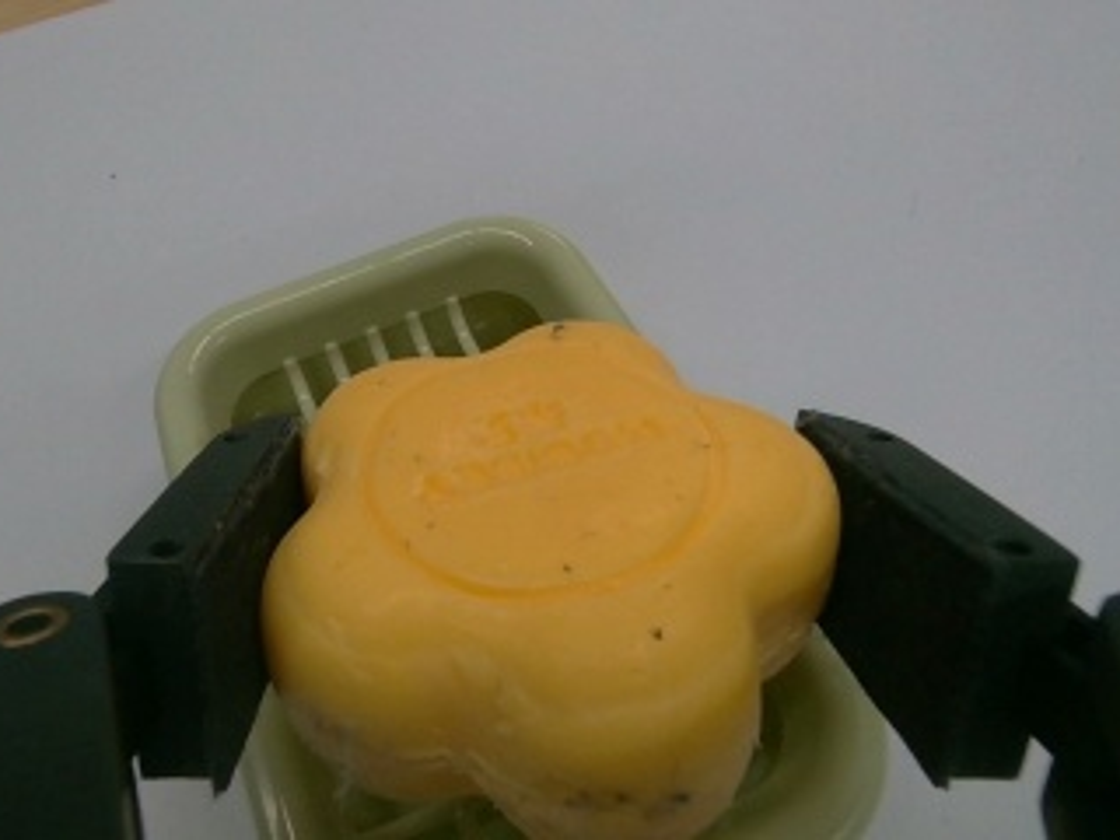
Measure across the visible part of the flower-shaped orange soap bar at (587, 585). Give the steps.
True size ≈ 5.4 cm
Endpoints: (312, 506), (799, 647)
Size in pixels = sqrt((799 - 312)^2 + (647 - 506)^2) = 507 px
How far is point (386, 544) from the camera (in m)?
0.074
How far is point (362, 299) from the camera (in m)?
0.154
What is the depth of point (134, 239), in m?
0.208
